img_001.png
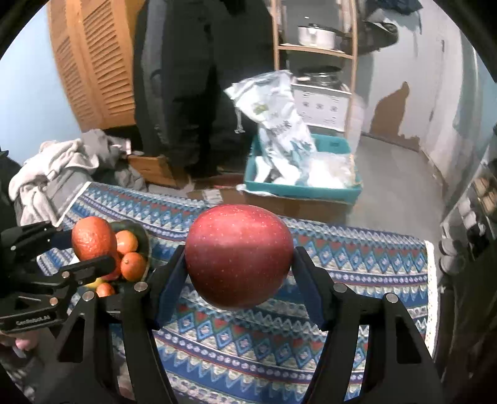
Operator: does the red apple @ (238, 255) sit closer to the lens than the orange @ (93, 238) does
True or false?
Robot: true
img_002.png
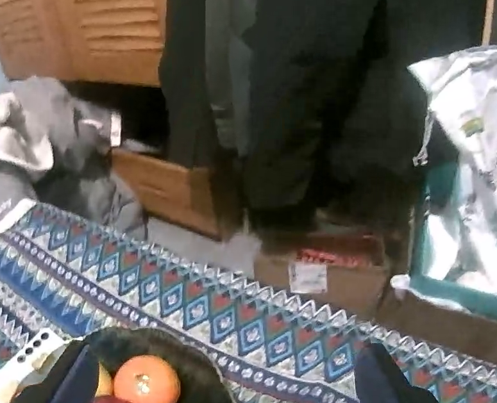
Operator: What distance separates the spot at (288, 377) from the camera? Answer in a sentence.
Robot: It's 15 inches away.
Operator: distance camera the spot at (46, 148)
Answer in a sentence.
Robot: That's 28 inches.
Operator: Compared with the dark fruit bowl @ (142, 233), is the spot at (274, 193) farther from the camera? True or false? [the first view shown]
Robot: true
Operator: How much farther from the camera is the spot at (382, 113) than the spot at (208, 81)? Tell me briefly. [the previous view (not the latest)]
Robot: 24 inches, approximately.
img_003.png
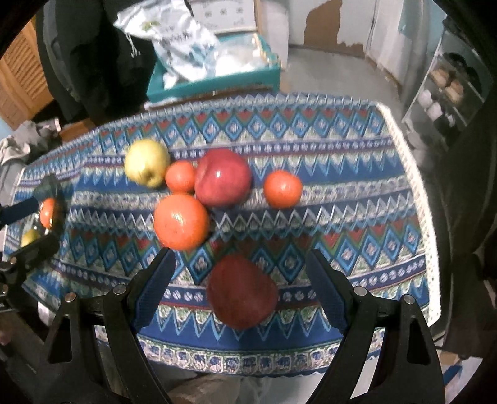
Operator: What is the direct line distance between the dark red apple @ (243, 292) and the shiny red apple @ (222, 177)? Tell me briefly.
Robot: 5 inches or so.
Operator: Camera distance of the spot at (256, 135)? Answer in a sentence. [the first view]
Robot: The spot at (256, 135) sits about 26 inches away.
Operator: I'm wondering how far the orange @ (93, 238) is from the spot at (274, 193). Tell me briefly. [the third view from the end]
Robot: Straight line: 19 inches.
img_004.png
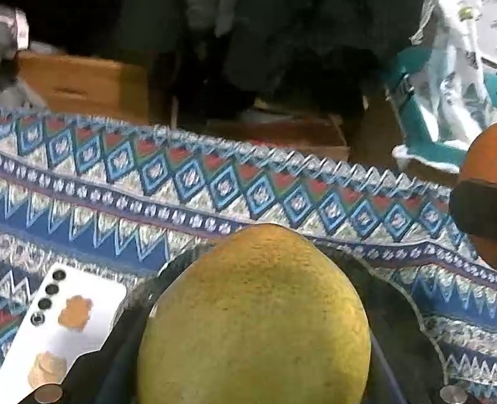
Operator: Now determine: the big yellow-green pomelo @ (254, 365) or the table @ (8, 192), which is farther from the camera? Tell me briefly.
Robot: The table.
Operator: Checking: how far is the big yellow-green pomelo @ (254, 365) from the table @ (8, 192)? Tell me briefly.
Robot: Straight line: 14 inches.
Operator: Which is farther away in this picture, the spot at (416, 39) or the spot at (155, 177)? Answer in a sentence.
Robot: The spot at (416, 39) is deeper.
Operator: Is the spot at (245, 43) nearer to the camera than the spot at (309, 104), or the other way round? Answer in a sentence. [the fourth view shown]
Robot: The spot at (245, 43) is in front.
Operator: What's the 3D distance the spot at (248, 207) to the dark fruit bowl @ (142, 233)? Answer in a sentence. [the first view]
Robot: I get 15 inches.
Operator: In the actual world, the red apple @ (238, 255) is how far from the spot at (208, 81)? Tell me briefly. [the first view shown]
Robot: About 22 inches apart.
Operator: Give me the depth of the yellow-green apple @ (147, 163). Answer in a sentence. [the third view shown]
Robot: I'd estimate 9 inches.
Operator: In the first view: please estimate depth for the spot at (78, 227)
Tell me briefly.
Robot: Close to 5 inches.
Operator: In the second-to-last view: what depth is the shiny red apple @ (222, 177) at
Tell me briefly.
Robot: Looks like 8 inches.
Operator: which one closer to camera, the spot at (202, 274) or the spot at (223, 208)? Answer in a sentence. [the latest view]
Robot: That's the spot at (202, 274).
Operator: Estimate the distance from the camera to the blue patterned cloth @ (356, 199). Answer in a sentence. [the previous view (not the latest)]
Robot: I'd say 9 inches.
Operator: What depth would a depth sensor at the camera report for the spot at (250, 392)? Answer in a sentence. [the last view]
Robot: It's about 3 inches away.
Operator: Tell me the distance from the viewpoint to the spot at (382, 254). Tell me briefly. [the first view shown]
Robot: Around 13 inches.
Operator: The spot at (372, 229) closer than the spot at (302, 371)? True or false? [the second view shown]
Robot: false
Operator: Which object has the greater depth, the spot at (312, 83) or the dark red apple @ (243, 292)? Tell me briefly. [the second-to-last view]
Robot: Farther: the spot at (312, 83)
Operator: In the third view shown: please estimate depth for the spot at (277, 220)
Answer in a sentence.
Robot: The camera is 9 inches from the spot at (277, 220).
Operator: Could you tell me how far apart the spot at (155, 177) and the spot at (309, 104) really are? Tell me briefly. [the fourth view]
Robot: ~22 inches
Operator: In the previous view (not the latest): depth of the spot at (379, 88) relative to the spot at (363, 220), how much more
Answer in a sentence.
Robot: It's 26 inches farther away.
